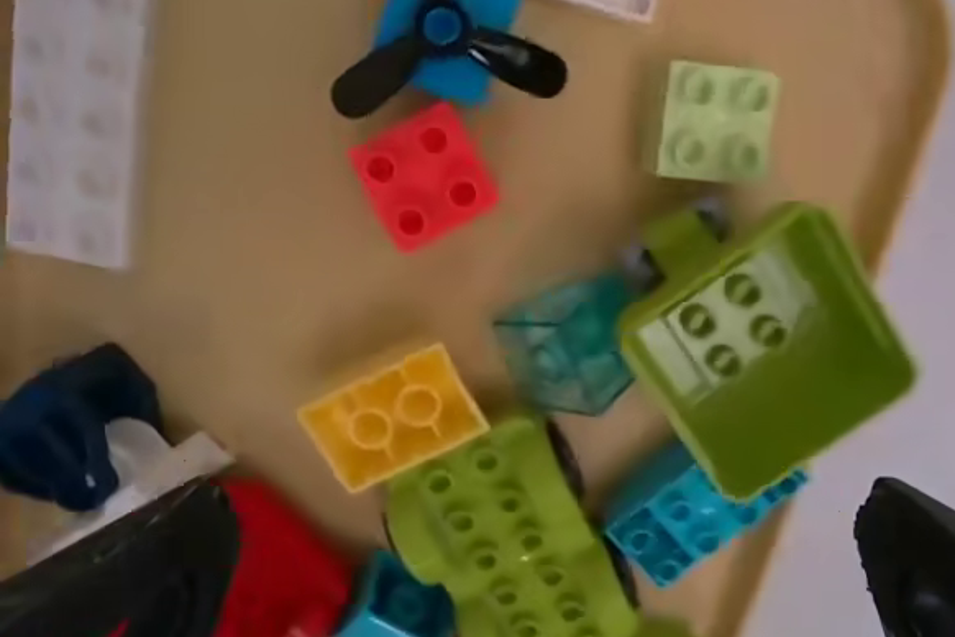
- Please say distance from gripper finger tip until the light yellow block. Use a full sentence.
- Measured from the fingertips, the light yellow block is 108 mm away.
